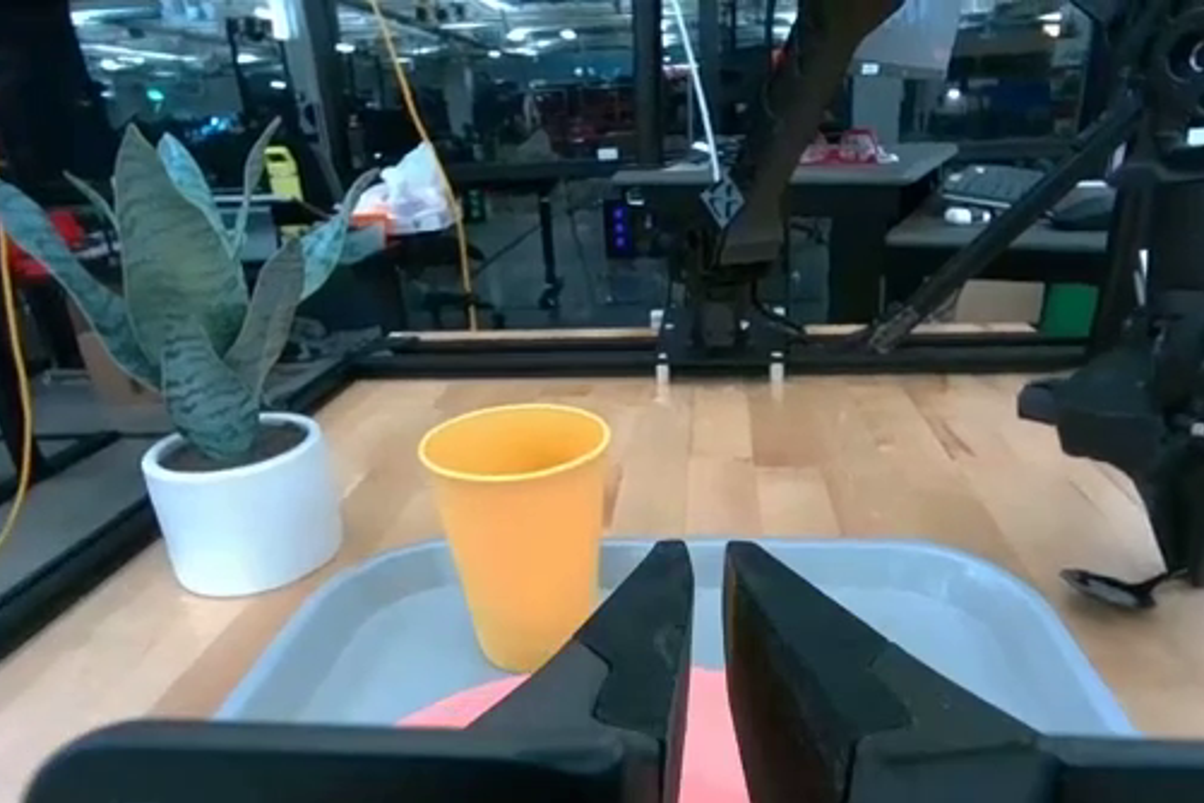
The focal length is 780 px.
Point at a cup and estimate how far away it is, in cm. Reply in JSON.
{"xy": [544, 539], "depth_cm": 33.3}
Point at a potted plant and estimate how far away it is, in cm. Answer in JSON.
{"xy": [239, 477], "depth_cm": 40.9}
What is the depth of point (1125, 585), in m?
0.393
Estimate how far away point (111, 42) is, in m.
3.304
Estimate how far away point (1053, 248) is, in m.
0.997
